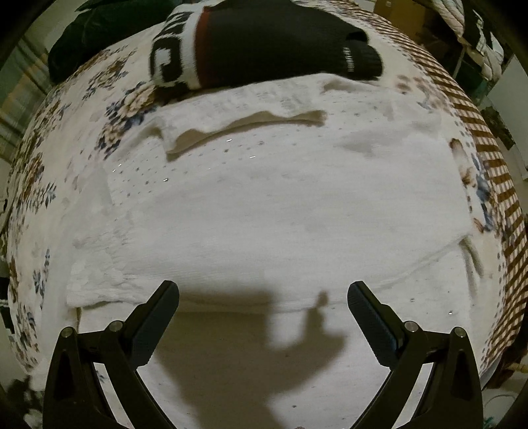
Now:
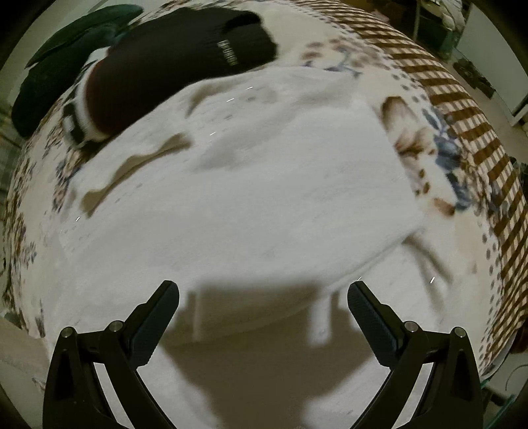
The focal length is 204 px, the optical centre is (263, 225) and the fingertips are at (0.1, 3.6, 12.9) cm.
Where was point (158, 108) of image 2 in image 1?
[290, 79]
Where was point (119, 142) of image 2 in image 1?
[237, 94]
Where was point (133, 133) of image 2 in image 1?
[258, 91]
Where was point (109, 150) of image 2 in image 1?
[221, 98]
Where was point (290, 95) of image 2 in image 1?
[404, 117]
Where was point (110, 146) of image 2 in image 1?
[222, 94]
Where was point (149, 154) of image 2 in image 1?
[281, 117]
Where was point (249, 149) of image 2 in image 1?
[381, 147]
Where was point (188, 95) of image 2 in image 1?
[324, 81]
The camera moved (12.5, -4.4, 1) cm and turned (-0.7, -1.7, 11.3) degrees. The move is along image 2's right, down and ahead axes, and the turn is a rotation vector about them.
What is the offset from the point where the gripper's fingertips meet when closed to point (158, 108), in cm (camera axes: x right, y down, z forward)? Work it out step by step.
In image 1: (290, 79)
Lens distortion: too large to triangulate
Estimated depth ≈ 18.4 cm
Right of the camera ≈ -12.2 cm
Down from the camera ≈ -13.6 cm
Offset = (right, down, depth) - fingertips = (-12.2, -13.6, 18.4) - (0.1, 3.6, 12.9) = (-12.3, -17.2, 5.5) cm
Between the fingers? no
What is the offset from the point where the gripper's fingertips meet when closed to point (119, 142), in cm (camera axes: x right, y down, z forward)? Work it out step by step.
In image 1: (237, 94)
Lens distortion: too large to triangulate
Estimated depth ≈ 19.0 cm
Right of the camera ≈ -17.9 cm
Down from the camera ≈ -10.3 cm
Offset = (right, down, depth) - fingertips = (-17.9, -10.3, 19.0) - (0.1, 3.6, 12.9) = (-18.0, -13.9, 6.1) cm
Between the fingers? no
